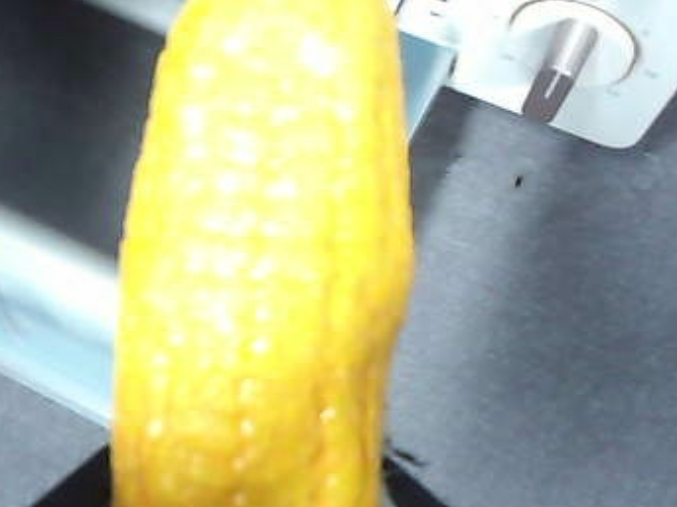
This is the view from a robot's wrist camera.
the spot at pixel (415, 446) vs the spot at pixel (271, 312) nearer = The spot at pixel (271, 312)
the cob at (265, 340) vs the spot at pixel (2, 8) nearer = The cob at (265, 340)
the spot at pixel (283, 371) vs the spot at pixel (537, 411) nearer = The spot at pixel (283, 371)
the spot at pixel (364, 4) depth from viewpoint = 10.5 centimetres
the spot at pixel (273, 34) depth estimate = 9.9 centimetres
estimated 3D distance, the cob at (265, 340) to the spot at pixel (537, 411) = 24.3 centimetres
